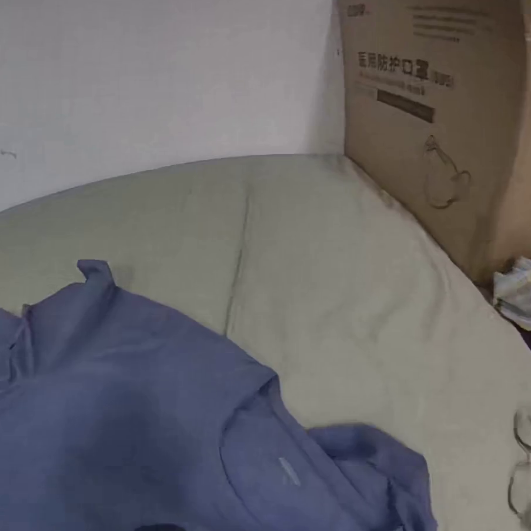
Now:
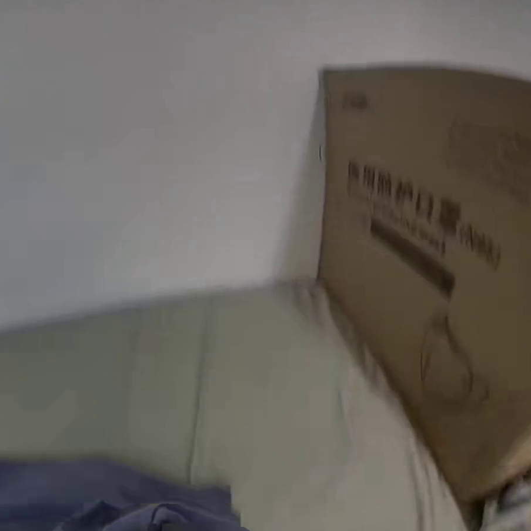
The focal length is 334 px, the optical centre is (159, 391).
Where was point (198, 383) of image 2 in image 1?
[245, 193]
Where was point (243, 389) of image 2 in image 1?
[282, 197]
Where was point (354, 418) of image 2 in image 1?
[373, 216]
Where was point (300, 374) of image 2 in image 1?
[327, 192]
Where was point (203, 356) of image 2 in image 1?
[248, 183]
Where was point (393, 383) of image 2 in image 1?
[406, 206]
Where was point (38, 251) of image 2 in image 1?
[107, 119]
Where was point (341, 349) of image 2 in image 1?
[361, 185]
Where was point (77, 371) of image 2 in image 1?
[142, 195]
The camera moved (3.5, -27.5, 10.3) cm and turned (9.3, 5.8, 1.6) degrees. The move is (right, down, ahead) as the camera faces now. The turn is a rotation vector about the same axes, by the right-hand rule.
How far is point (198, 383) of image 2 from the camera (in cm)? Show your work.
Match in image 1: (245, 193)
Lens distortion: too large to triangulate
Depth: about 52.4 cm
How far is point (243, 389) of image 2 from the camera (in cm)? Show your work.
Match in image 1: (282, 197)
Lens distortion: too large to triangulate
Depth: about 50.2 cm
